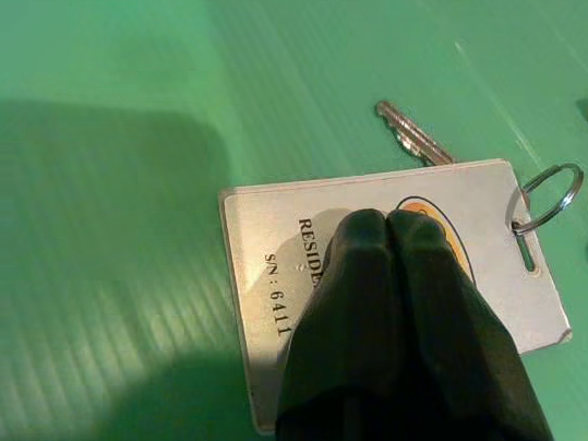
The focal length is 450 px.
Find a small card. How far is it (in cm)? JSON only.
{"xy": [279, 226], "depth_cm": 11.2}
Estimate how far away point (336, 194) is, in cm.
12.2
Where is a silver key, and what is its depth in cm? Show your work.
Location: (414, 139)
Edge pixels: (376, 106), (442, 164)
Apparent size = sqrt((442 - 376)^2 + (164 - 106)^2) = 88 px
Real size ≈ 2.8 cm
Distance from the camera = focal length * real size / apparent size = 450 * 2.8 / 88 = 14.3 cm
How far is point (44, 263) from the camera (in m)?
0.098
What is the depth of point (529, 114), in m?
0.166
